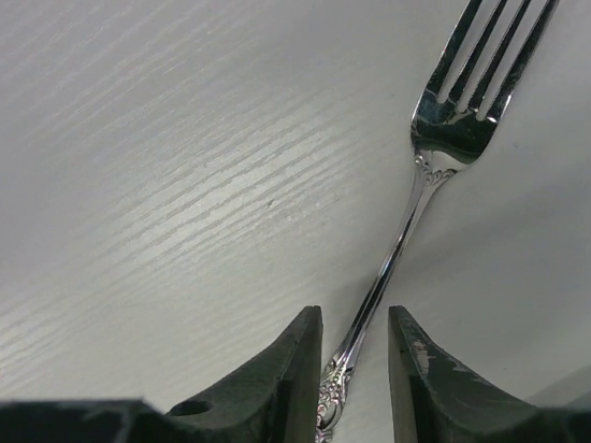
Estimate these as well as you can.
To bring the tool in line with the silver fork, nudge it right.
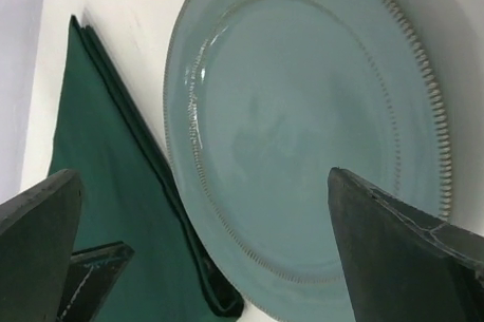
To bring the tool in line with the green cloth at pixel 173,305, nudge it left.
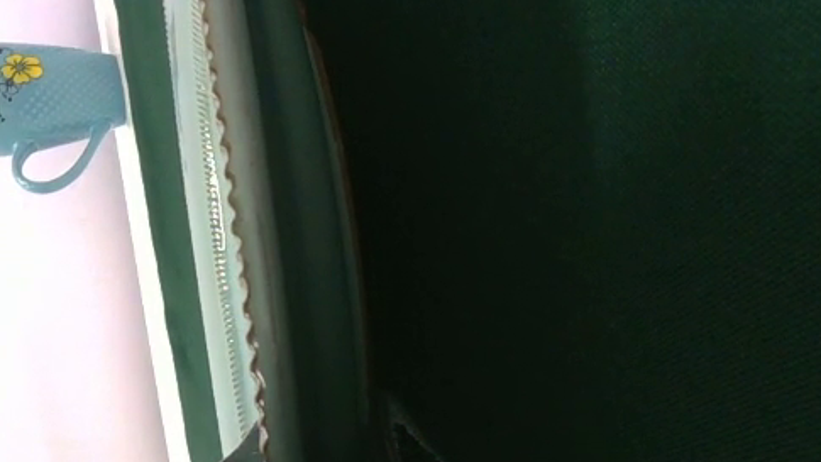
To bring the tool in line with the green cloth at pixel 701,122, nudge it right.
